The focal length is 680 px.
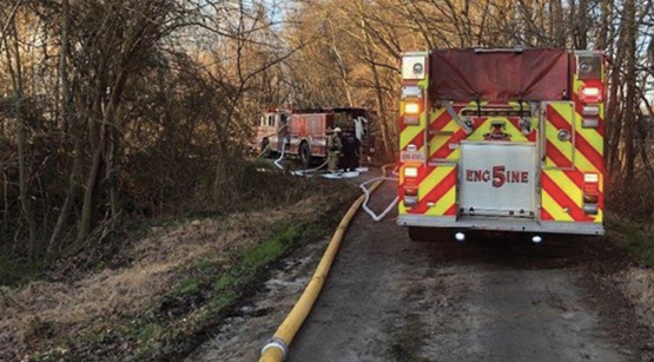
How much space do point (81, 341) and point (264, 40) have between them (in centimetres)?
1063

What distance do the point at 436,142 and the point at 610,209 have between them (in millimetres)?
8060

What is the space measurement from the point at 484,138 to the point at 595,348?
3140mm

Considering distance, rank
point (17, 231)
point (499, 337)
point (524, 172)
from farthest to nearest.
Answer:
point (17, 231) → point (524, 172) → point (499, 337)

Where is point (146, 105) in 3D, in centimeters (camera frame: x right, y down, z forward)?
(-402, -168, 1517)

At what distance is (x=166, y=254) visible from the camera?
1010 cm

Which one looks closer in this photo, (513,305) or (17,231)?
(513,305)

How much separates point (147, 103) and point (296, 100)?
1683 cm

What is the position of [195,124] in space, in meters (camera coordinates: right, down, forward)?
(-3.05, -1.31, 15.73)

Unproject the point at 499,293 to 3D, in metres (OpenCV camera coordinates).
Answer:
(1.67, 1.09, 6.61)

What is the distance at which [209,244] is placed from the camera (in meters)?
9.96

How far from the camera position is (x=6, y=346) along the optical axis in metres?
6.25

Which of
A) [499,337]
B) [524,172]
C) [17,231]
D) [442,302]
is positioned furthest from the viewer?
[17,231]

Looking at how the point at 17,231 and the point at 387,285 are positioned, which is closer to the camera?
the point at 387,285

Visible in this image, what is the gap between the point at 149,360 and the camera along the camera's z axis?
501cm

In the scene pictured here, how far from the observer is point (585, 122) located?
7.27 metres

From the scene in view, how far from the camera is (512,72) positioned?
7746 millimetres

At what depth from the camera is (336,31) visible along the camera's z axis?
1036 inches

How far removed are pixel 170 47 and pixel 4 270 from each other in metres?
5.48

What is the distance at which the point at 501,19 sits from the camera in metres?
16.7

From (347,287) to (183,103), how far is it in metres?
9.61

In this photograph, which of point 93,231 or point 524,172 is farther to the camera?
point 93,231

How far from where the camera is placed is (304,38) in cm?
2188
